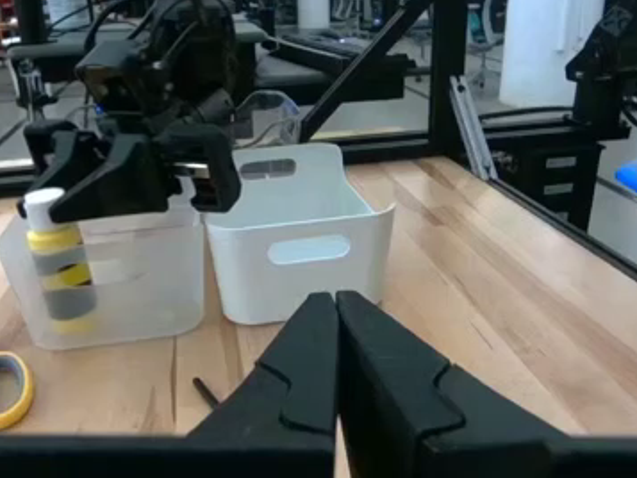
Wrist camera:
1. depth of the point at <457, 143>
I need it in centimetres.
approx. 79 centimeters
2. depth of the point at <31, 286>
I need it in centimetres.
approx. 38 centimeters
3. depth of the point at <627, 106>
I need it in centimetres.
approx. 84 centimeters
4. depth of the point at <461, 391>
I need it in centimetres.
approx. 7 centimeters
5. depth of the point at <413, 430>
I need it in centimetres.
approx. 6 centimeters
